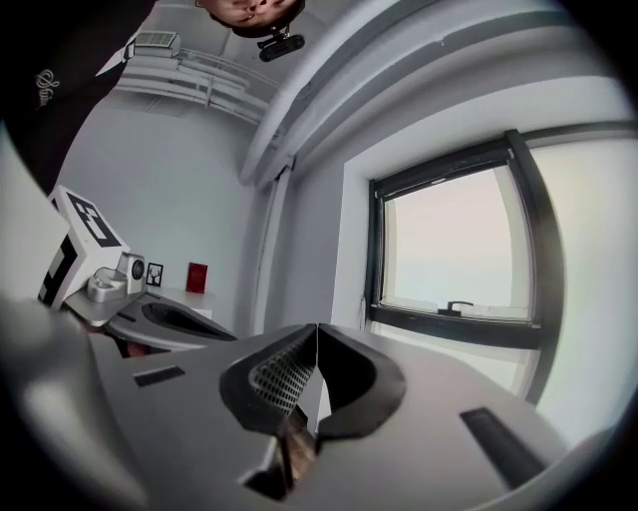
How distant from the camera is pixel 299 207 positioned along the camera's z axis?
134.2 centimetres

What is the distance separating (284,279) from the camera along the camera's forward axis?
4.315ft

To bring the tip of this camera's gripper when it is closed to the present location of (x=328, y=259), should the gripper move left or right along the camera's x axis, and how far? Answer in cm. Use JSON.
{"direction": "right", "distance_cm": 5.8}

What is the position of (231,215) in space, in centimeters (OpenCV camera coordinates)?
(-96.0, -41.6, 149.1)

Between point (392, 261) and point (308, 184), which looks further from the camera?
point (308, 184)

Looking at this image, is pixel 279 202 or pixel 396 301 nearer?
pixel 396 301

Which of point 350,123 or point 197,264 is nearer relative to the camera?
point 350,123

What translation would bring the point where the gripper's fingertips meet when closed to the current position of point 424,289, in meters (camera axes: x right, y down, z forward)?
(0.575, 0.147, 0.603)

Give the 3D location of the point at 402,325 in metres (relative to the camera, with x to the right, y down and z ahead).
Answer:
(0.442, 0.389, 0.699)

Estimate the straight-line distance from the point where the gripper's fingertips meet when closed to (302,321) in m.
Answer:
0.947

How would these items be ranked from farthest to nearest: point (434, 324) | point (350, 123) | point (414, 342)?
point (350, 123), point (414, 342), point (434, 324)

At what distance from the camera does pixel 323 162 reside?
3.675 feet

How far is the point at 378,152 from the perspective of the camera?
0.732 m

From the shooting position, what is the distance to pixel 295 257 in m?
1.210

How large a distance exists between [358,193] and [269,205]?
909 millimetres

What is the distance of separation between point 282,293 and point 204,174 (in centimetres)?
155.7

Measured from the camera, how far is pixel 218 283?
1361 mm

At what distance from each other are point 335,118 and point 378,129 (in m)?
0.346

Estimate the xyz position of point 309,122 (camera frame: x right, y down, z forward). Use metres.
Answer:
(-0.060, -0.798, 0.748)

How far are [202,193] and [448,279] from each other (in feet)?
7.095

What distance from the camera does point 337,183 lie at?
0.908m

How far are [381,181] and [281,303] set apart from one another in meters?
1.284

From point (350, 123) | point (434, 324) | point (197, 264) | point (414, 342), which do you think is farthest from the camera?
point (197, 264)

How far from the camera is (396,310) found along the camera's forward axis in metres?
0.746

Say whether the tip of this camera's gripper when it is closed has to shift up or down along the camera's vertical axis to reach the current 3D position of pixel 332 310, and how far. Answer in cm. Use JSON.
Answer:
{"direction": "down", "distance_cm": 24.4}

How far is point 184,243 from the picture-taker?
47.13 inches

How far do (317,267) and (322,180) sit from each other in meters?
0.665
